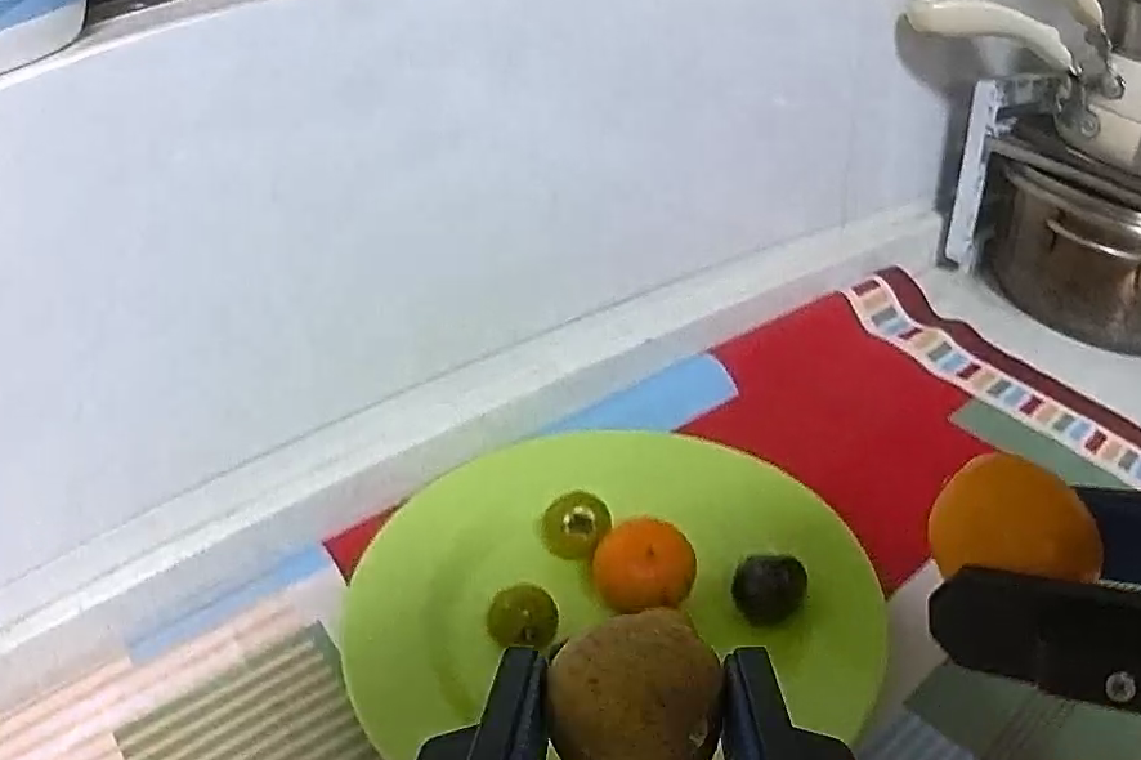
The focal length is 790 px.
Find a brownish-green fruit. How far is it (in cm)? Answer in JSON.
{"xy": [631, 684], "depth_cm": 10.6}
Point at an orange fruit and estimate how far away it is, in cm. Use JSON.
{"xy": [1003, 515], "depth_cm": 12.7}
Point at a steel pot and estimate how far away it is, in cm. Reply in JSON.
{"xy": [1104, 271], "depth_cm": 48.4}
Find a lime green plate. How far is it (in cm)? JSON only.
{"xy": [417, 649], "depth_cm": 29.8}
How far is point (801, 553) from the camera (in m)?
0.34
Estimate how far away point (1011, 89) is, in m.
0.52
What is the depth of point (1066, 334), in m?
0.54
